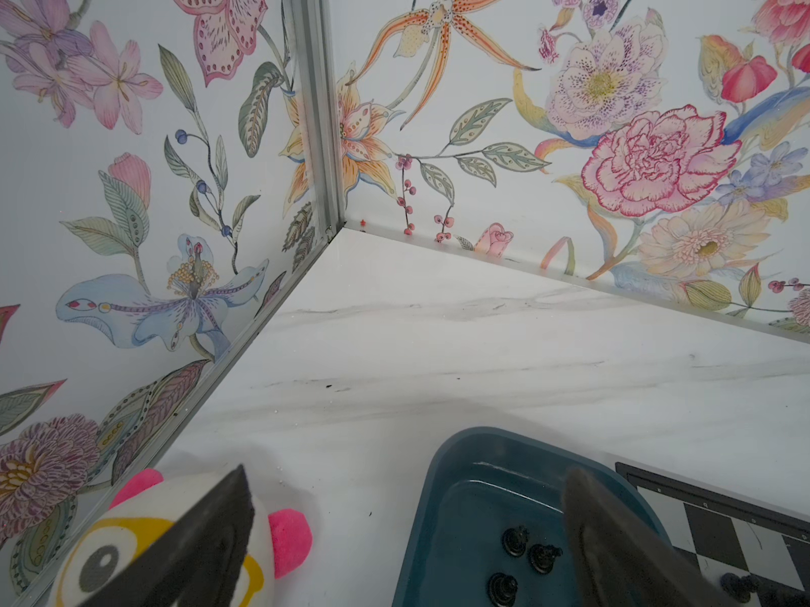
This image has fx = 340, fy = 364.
[request] Which half of the picture (left or right) would you mask so that the plush toy stays visible?
[reply] right
[request] Is the plush toy inside a full-height crop that spans from the image's left edge to the gripper?
[reply] yes
[request] Imagine wiping the image blank with a sideways stroke beginning at the left border. Does the square black-and-silver chessboard @ (731,536) vanish ahead of the centre point?
[reply] no
